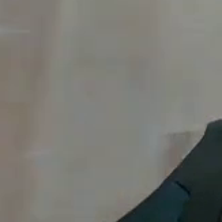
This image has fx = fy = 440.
nearer the camera, the spot at pixel (153, 143) or the light wooden tabletop at (131, 23)	The spot at pixel (153, 143).
the spot at pixel (115, 126) depth (from camera)	154 millimetres.
distance between the spot at pixel (135, 101) and the light wooden tabletop at (131, 23)	33 millimetres.
depth of the spot at pixel (52, 144)	159 millimetres.
the spot at pixel (135, 101)-the spot at pixel (14, 71) closer to camera	The spot at pixel (135, 101).
the spot at pixel (115, 126) ↔ the spot at pixel (27, 142) distance	30 millimetres.
the spot at pixel (140, 115) depth from viewpoint	152 millimetres.
